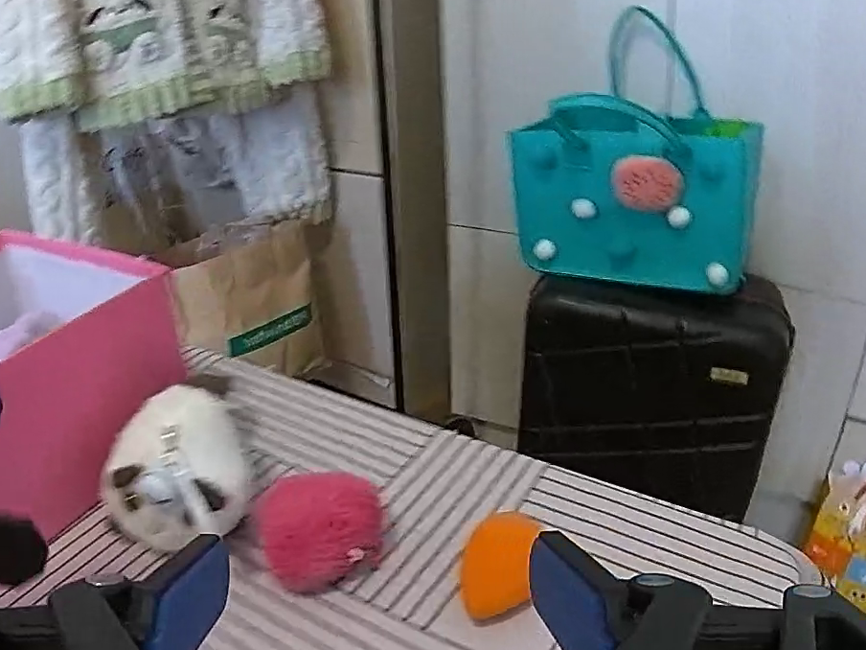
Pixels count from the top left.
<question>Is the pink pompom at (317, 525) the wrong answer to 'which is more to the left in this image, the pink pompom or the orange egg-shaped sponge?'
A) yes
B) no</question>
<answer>B</answer>
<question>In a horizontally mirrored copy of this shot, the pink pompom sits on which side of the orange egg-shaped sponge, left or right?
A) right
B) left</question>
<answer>A</answer>
